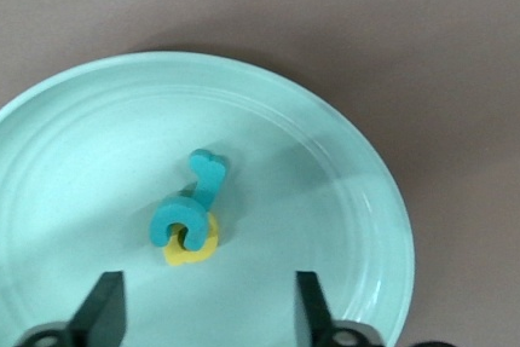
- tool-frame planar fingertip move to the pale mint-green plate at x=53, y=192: 0.067 meters to the left and 0.028 meters up
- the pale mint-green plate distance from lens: 0.195 meters
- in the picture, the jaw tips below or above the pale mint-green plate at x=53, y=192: below
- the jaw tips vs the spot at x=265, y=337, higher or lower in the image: higher
